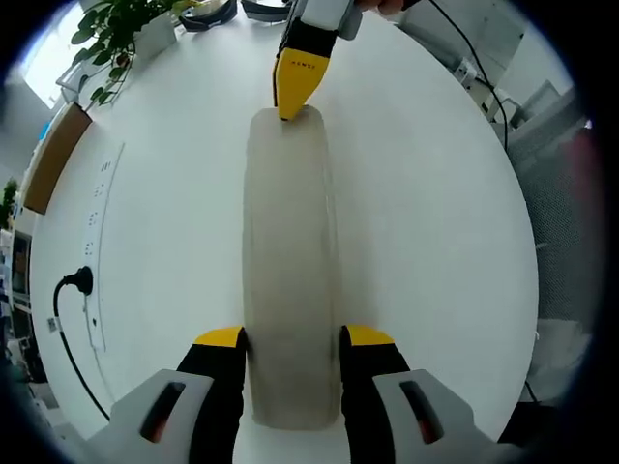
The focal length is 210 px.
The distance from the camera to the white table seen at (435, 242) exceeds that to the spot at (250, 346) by 5.0 centimeters.
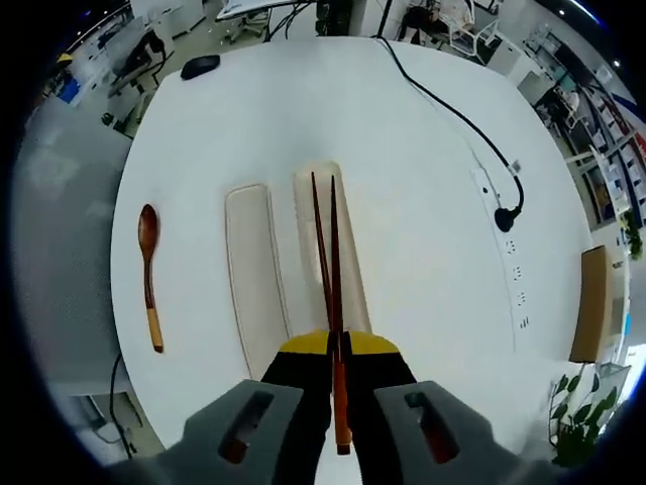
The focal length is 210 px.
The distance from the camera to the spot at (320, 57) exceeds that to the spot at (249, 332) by 13.7 centimeters.
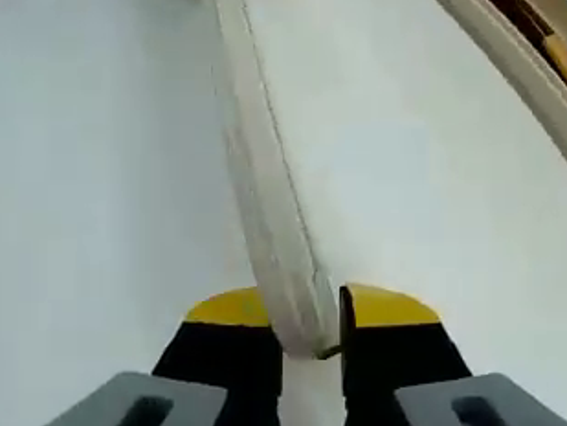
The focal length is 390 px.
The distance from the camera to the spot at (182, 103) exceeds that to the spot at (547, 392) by 6.2 centimeters.
